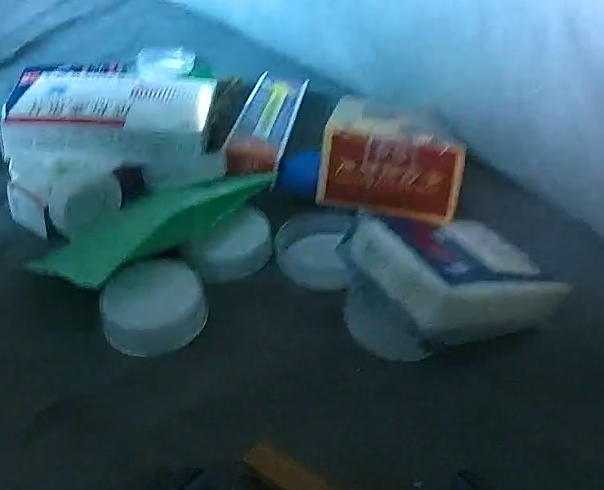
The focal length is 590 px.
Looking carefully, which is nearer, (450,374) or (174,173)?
(450,374)

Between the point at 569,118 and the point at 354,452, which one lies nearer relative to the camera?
the point at 354,452

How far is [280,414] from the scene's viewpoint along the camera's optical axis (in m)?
0.170

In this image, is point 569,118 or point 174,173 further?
point 569,118

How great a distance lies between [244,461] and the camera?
0.490 ft

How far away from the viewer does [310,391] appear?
17.8cm

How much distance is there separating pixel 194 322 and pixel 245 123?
0.393 feet

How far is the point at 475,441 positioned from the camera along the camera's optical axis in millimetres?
165

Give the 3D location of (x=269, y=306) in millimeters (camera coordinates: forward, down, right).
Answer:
(208, 21, -11)

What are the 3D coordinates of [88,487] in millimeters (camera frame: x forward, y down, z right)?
(144, 64, -59)

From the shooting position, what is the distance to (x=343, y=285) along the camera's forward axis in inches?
8.50

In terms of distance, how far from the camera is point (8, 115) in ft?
0.833

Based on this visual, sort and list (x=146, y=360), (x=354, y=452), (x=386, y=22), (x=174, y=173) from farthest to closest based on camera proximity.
(x=386, y=22)
(x=174, y=173)
(x=146, y=360)
(x=354, y=452)

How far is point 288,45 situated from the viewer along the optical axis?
1.420 feet

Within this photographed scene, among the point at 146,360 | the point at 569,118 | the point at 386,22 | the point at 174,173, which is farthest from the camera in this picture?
the point at 386,22

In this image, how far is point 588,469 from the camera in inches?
6.22

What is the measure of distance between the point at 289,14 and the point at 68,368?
331mm

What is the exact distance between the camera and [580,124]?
0.899ft

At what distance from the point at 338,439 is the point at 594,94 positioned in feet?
0.716

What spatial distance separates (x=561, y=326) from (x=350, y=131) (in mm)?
110

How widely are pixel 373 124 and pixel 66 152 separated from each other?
135 mm

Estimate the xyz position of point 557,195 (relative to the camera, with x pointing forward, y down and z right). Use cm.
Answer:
(29.1, -2.9, 13.3)
